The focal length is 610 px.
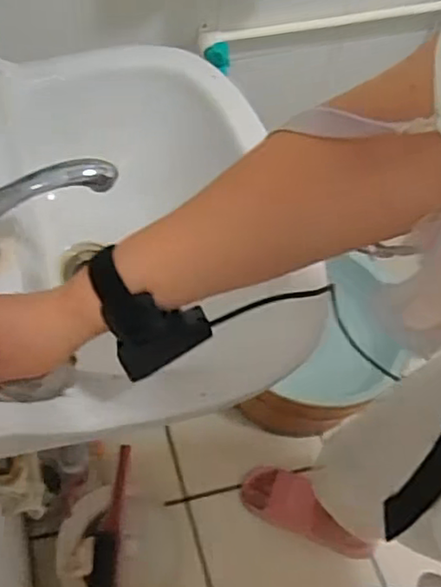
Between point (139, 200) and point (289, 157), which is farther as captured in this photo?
point (139, 200)

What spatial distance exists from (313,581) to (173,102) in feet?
3.05

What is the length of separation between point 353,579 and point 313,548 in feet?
0.26

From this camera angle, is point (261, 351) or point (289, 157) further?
point (261, 351)

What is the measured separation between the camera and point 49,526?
115.6cm

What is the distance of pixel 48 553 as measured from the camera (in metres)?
1.12

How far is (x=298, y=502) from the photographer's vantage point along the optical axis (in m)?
1.27

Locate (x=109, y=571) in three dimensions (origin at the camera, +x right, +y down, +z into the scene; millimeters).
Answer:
(-191, 444, 1059)

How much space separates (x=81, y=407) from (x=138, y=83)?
0.41m

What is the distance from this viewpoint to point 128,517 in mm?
1099

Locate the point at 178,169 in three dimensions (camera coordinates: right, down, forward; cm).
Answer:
(-5.2, -15.2, 71.6)

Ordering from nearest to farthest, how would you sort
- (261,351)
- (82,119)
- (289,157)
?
(289,157) → (261,351) → (82,119)

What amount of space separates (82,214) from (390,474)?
18.25 inches

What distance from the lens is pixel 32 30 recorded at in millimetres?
940

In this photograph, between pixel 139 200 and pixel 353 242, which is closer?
pixel 353 242

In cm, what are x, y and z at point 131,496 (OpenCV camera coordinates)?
(-16.8, 35.0, 113.3)

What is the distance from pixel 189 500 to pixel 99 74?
0.86m

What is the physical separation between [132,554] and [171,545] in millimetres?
108

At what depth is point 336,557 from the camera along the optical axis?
1268 millimetres

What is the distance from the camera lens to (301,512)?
1265 millimetres

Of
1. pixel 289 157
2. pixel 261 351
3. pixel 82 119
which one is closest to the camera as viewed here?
pixel 289 157

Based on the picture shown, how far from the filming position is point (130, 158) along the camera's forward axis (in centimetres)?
69.9

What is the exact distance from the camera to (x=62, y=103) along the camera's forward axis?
0.69 meters
